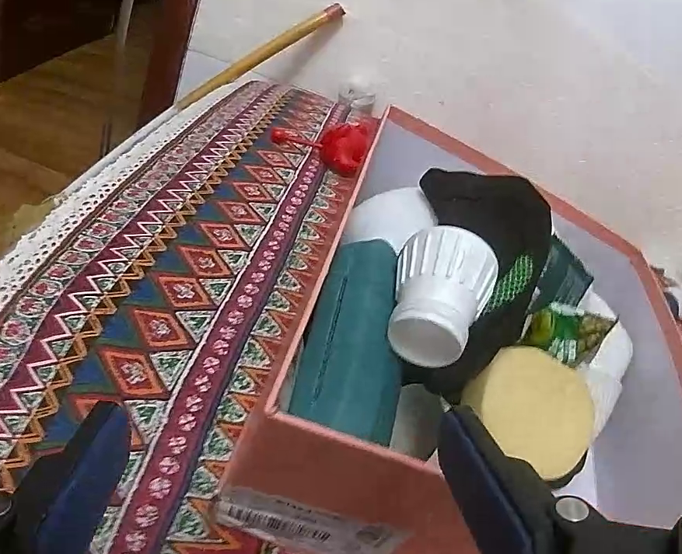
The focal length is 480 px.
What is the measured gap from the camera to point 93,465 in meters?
0.08

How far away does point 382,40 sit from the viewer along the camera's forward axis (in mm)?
692

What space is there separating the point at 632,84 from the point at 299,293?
670mm

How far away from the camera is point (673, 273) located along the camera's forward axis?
0.81 meters

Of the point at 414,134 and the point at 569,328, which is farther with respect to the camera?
the point at 414,134

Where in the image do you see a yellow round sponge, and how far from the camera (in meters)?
(529, 402), 0.251 meters

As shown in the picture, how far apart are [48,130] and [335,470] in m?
1.24

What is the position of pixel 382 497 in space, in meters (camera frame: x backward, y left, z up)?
(-0.171, -0.018, -0.084)

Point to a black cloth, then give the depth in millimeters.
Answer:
(496, 213), 300 millimeters

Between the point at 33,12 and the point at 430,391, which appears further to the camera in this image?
the point at 33,12

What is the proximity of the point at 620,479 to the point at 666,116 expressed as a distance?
2.100 feet

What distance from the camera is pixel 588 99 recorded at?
26.51 inches

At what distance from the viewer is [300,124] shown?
58.3 centimetres

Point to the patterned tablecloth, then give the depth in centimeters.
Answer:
(153,314), 29.6 centimeters

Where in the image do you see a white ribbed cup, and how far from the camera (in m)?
(437, 297), 0.228 m

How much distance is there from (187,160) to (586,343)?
37.9cm

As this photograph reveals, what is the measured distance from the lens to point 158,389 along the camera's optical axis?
260 mm

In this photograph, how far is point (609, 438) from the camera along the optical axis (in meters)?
0.35

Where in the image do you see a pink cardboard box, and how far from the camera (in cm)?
(323,453), 15.5 cm

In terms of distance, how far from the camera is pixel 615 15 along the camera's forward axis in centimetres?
57.9

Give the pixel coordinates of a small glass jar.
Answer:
[355, 98]

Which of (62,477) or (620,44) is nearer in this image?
(62,477)

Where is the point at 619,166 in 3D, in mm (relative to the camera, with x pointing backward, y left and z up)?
(-726, -494, 189)
